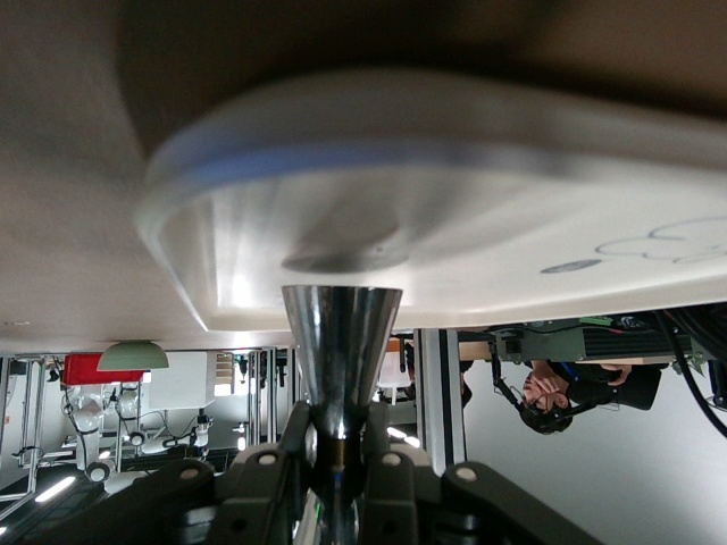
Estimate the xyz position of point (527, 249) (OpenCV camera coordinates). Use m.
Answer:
(0.049, -0.009, 0.134)

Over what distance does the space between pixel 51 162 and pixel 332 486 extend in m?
0.109

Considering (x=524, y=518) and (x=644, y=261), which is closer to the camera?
(x=524, y=518)

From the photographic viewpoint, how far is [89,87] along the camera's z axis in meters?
0.053

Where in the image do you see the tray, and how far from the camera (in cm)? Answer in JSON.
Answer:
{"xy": [476, 227], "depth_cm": 10.7}

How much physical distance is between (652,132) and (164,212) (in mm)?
82

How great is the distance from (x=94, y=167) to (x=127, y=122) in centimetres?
2.0

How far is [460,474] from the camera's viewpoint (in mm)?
110

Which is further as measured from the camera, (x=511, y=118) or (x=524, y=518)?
(x=524, y=518)

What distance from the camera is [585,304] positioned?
26.1cm

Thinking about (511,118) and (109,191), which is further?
(109,191)

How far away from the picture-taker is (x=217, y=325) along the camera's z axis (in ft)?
0.965

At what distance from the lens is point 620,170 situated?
0.076 m

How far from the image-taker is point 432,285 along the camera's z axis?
0.208 metres

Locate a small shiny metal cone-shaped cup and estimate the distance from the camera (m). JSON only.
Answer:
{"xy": [340, 328], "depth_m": 0.130}

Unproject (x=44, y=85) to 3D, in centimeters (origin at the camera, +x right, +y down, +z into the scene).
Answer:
(-3.9, -2.3, 5.2)

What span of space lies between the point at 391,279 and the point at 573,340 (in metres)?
0.336

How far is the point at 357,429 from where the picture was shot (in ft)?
0.449

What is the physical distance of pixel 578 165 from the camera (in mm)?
73
